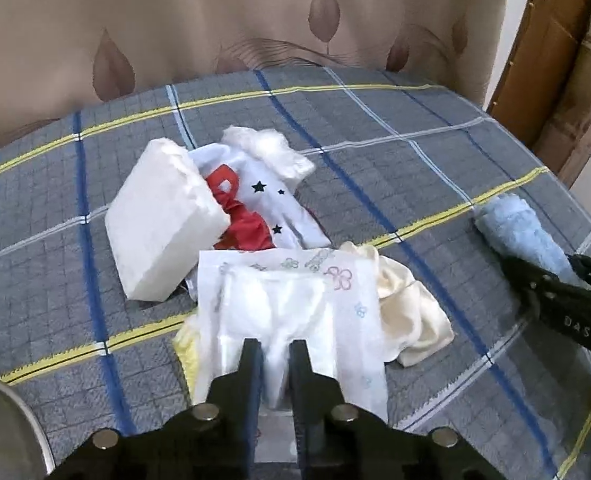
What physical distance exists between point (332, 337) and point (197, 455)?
7.8 centimetres

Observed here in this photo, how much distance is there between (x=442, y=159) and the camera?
314mm

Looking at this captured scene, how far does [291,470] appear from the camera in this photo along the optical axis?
128 millimetres

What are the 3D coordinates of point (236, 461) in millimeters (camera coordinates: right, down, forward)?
(-12, 49, 59)

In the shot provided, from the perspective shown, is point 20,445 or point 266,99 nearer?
point 20,445

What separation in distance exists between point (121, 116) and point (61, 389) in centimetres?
25.8

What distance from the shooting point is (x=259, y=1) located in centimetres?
30.0

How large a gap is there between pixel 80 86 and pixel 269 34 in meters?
0.226

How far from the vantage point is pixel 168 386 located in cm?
14.7

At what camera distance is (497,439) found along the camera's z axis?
0.140m

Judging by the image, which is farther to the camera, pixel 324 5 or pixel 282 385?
pixel 324 5

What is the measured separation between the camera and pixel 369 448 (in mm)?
60

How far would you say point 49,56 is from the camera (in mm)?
213

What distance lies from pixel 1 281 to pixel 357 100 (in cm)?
40.7

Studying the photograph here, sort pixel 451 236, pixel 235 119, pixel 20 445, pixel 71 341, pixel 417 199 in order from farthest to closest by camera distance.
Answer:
1. pixel 235 119
2. pixel 417 199
3. pixel 451 236
4. pixel 71 341
5. pixel 20 445

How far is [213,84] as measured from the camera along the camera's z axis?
0.326 metres

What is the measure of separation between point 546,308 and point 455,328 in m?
0.075

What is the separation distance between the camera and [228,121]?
301mm

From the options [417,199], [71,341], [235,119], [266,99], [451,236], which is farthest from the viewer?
[266,99]

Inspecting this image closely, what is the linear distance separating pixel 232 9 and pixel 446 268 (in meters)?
0.336

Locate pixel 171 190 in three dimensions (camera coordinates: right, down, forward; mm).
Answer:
(-62, -26, 153)

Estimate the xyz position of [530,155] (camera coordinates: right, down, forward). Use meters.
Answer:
(0.333, -0.124, 0.362)

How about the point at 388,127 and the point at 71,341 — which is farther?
the point at 388,127
